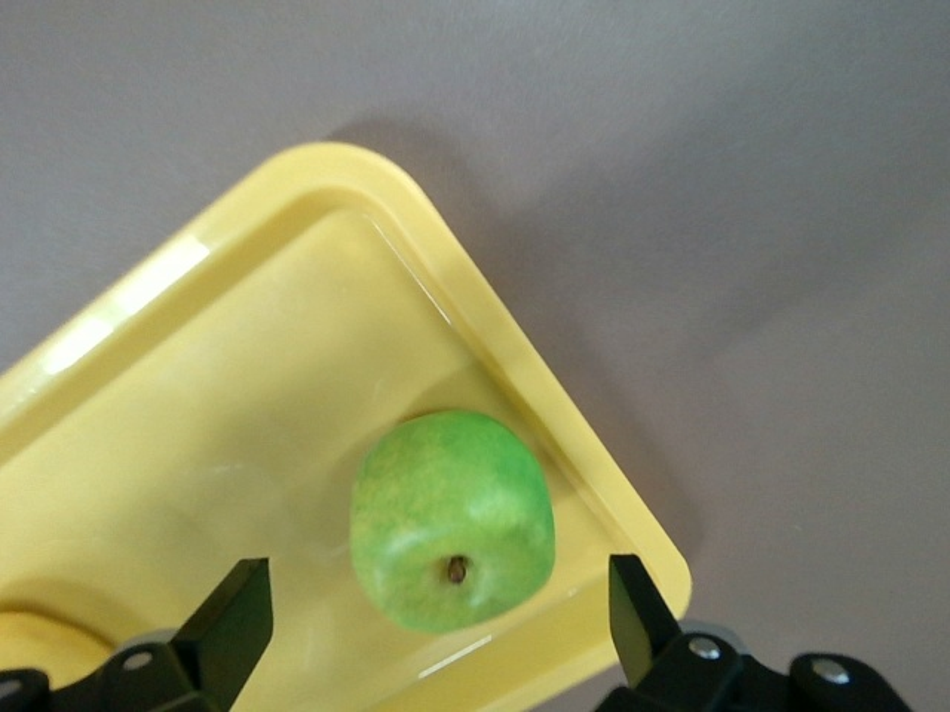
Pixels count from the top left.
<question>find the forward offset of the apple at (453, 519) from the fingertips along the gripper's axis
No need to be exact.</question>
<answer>3 centimetres forward.</answer>
